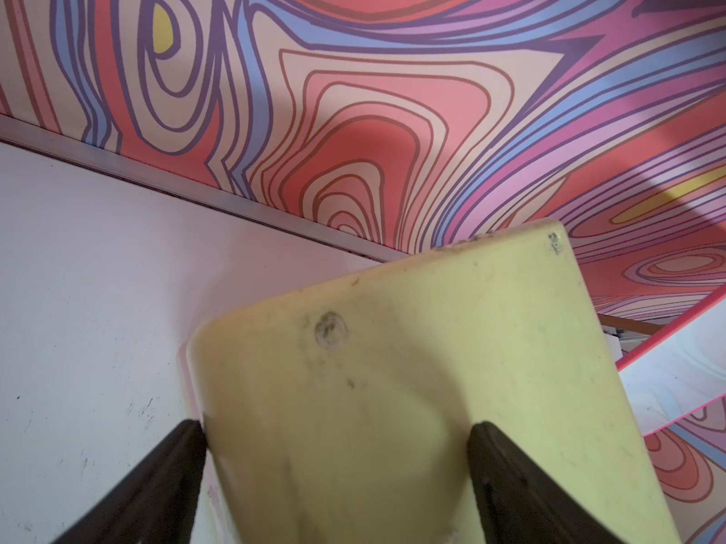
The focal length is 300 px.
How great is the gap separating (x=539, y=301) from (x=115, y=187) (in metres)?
0.338

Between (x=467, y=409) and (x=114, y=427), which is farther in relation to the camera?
(x=114, y=427)

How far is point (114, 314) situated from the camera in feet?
0.773

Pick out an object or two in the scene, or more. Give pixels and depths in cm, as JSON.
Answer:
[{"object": "lime-yellow chest", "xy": [401, 377], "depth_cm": 9.6}]

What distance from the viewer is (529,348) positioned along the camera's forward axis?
13.1 centimetres

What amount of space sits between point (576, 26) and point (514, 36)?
36mm

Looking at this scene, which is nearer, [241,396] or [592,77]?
[241,396]

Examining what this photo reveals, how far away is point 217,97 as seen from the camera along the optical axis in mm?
232

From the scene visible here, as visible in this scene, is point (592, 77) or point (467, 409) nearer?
point (467, 409)

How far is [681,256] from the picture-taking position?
0.455 metres

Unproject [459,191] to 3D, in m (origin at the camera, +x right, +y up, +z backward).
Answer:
(0.103, 0.081, -0.336)

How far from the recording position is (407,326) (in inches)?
4.05

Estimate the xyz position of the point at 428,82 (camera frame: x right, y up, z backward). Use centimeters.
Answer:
(4.7, 13.1, -22.7)

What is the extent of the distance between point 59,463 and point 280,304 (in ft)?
0.810

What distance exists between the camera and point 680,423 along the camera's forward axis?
65.3 cm

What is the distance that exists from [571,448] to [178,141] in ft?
1.119

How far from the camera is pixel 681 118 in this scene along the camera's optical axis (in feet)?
0.846

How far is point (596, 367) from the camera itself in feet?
0.511
